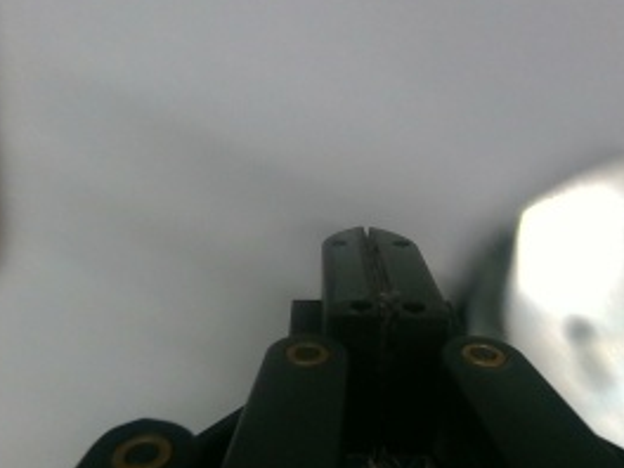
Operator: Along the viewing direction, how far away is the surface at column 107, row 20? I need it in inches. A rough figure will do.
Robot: Roughly 6 in.
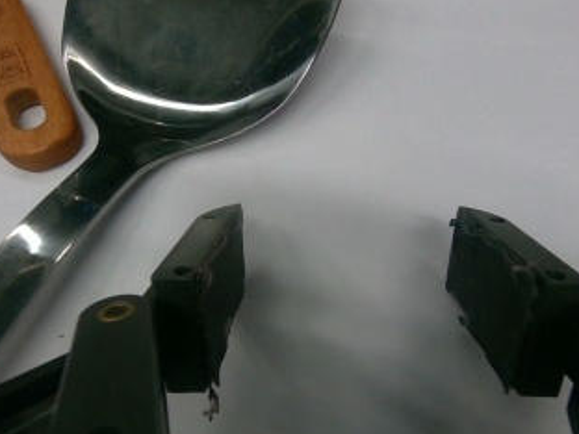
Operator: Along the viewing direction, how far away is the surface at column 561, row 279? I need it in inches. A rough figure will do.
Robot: Roughly 3 in.
